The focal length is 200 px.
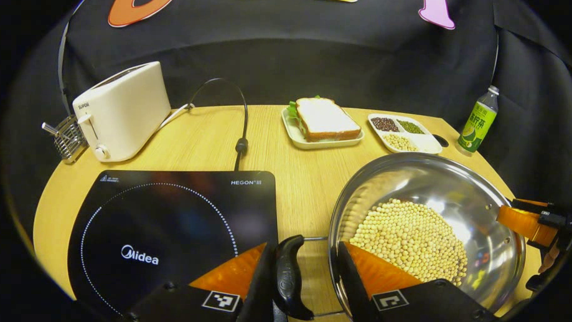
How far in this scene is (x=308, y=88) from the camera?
518 millimetres

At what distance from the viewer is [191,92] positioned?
49.6cm

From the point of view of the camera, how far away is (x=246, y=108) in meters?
0.44

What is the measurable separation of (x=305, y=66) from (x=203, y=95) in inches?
11.76

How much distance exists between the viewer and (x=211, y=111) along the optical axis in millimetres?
456

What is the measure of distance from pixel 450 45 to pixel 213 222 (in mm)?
850

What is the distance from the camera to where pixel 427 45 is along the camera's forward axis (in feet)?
1.35

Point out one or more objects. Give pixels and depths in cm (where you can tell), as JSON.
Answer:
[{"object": "wooden desk", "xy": [211, 141], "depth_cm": 35.0}, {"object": "sandwich", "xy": [322, 123], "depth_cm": 34.9}, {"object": "steel pot", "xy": [428, 227], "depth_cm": 18.6}, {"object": "white toaster", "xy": [122, 110]}, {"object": "black induction cooktop", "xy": [173, 227], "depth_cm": 16.0}]

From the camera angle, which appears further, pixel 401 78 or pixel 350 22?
pixel 401 78

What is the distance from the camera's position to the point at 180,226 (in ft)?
0.53

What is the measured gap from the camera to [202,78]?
47.5 centimetres

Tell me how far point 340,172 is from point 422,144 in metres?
0.22

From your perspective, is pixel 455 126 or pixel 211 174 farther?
pixel 455 126

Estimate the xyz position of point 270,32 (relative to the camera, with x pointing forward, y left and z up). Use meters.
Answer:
(0.414, 0.051, 0.374)

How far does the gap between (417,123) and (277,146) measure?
36.0 centimetres

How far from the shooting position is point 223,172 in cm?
22.6

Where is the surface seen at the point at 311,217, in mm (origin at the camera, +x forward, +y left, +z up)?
(226, -29, -76)

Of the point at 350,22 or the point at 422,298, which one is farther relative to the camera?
the point at 350,22
